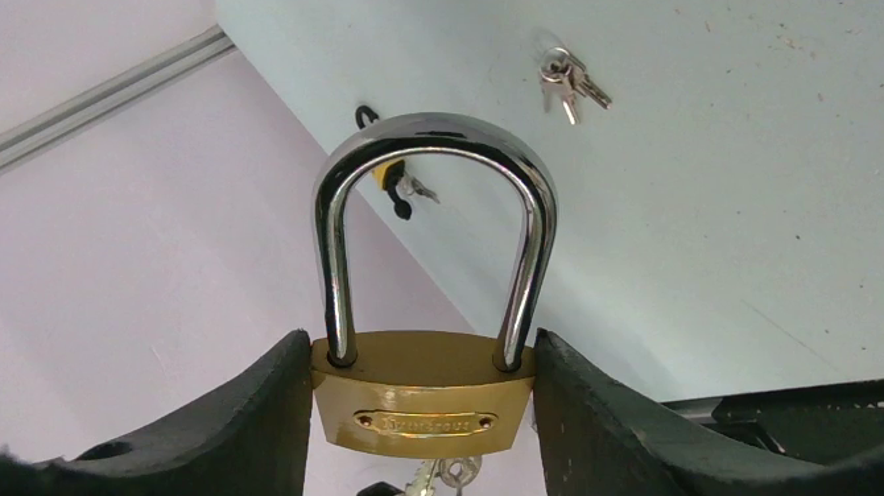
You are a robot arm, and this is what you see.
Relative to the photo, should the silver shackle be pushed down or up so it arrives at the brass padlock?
Down.
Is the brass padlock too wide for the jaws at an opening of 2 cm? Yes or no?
Yes.
